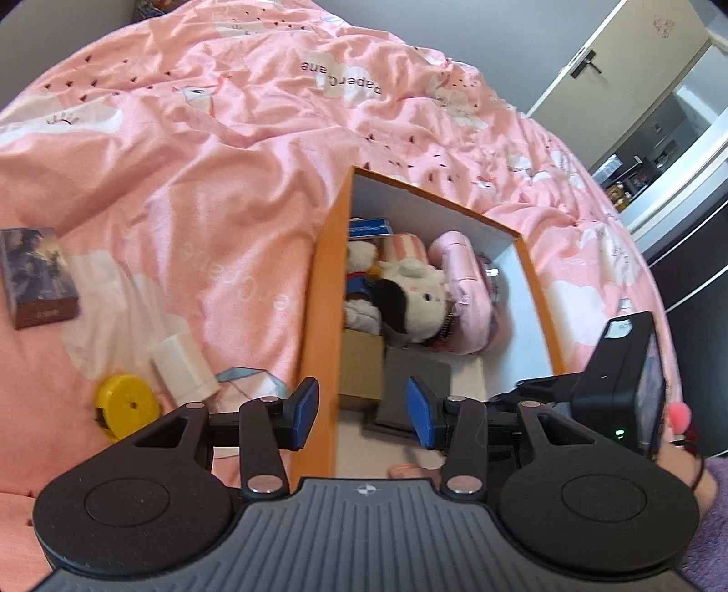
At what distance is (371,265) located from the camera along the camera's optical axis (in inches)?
12.56

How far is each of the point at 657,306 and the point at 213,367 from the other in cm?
90.3

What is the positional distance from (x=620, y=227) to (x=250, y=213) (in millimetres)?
1110

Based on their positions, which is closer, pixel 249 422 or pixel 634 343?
pixel 249 422

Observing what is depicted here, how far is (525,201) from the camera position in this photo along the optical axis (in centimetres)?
63.0

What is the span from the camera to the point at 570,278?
396mm

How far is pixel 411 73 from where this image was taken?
2.096 ft

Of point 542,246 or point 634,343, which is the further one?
point 542,246

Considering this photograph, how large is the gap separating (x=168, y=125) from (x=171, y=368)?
0.271 m

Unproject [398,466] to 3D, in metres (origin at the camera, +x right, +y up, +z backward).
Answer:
(0.030, -0.148, -0.285)

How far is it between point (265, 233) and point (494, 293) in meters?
0.251

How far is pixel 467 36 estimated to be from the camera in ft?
4.887

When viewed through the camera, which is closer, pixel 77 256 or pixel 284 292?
pixel 77 256

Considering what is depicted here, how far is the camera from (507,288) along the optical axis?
0.375 m

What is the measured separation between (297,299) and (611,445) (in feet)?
0.946

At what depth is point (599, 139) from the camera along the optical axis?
1842 mm

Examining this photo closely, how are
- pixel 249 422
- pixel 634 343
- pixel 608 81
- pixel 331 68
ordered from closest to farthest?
pixel 249 422 → pixel 634 343 → pixel 331 68 → pixel 608 81

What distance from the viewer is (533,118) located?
1819 millimetres

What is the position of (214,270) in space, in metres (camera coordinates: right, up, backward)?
(-0.137, 0.031, -0.286)

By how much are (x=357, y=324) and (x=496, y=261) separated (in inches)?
8.47

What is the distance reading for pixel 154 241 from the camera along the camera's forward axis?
0.256 meters

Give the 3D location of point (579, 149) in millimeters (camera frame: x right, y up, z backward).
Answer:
(1587, 1150, -1952)

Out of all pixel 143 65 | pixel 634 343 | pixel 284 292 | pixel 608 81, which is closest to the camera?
pixel 634 343
